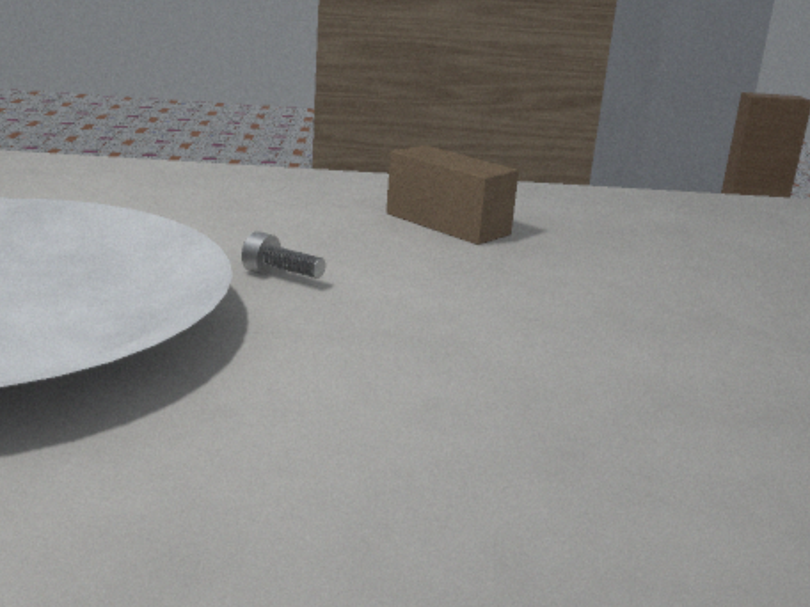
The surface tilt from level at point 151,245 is 26°.
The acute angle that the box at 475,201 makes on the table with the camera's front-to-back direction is 49°.
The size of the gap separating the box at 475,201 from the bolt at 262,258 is 12.4 cm.
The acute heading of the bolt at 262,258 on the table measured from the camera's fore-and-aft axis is 64°.
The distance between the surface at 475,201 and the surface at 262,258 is 15.0 cm.
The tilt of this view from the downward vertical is 67°.
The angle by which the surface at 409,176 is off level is 90°.
